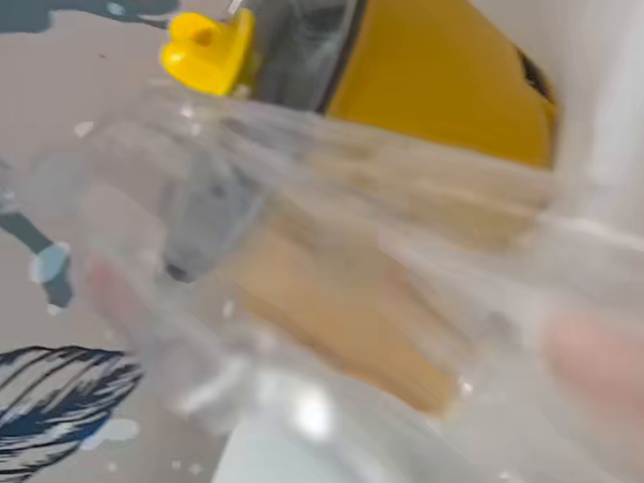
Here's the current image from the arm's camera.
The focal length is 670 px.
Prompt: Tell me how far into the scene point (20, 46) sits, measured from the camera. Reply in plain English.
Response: About 46.6 centimetres.

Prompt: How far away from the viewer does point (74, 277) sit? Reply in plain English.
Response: About 49.8 centimetres.

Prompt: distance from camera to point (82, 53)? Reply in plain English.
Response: Approximately 48.0 centimetres.

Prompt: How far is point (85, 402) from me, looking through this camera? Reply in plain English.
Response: I'd say 51.2 centimetres.

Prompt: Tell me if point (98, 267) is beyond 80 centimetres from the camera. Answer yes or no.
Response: No.

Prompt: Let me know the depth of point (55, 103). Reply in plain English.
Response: About 47.9 centimetres from the camera.

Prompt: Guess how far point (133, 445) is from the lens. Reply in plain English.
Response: 53.0 centimetres from the camera.

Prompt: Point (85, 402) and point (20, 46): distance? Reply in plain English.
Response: My estimate is 22.9 centimetres.

